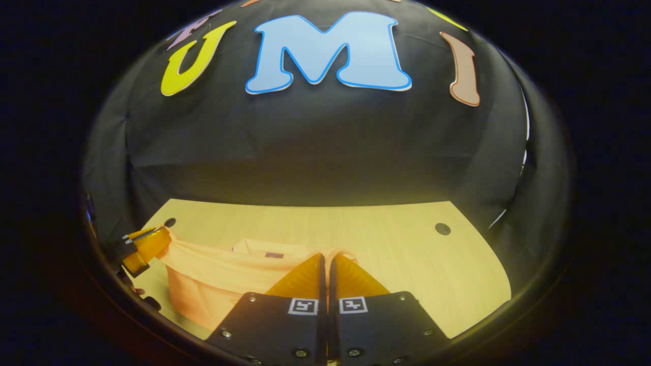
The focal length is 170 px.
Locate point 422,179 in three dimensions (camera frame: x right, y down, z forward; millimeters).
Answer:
(281, -28, 412)

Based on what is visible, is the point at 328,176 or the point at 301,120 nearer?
the point at 301,120

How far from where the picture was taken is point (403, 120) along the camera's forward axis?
31.0 cm

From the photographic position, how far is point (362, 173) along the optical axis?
15.59 inches

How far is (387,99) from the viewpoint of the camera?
0.282 meters

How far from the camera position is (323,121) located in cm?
31.7

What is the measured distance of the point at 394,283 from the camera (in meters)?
0.243

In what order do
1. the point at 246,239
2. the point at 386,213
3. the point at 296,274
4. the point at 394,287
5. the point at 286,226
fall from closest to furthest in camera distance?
the point at 296,274, the point at 394,287, the point at 246,239, the point at 286,226, the point at 386,213

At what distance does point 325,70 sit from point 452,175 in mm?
492

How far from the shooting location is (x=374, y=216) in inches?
16.64

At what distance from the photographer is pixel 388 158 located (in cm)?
37.1

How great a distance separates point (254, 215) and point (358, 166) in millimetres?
313

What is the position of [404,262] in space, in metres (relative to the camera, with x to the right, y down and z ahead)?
(0.170, 0.182, 0.286)

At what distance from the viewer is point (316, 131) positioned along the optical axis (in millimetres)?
329

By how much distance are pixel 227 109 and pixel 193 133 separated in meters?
0.140

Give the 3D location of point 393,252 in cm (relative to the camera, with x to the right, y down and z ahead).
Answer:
(15.2, 16.5, 31.3)

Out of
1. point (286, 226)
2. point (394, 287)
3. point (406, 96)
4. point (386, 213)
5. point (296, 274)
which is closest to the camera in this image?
point (296, 274)

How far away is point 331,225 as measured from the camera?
1.289 feet

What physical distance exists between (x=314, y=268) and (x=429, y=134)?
41.1 cm

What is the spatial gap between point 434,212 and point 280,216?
46.9 centimetres

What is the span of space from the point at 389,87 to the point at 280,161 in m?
0.315

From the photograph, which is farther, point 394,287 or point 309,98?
point 309,98

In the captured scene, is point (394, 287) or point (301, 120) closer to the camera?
point (394, 287)
